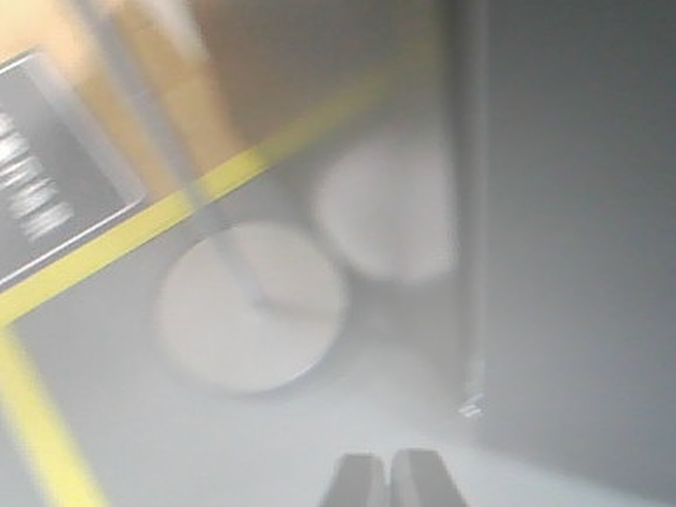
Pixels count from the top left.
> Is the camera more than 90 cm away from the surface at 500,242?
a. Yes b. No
b. No
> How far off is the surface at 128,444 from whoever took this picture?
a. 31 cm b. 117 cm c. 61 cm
b. 117 cm
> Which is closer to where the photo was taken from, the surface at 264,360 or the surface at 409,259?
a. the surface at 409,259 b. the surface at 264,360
a. the surface at 409,259
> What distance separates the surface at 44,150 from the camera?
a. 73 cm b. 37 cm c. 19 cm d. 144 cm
d. 144 cm
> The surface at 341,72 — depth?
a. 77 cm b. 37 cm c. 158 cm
a. 77 cm
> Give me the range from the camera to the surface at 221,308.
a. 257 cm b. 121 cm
b. 121 cm
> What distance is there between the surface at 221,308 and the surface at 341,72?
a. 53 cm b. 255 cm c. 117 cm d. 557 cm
a. 53 cm
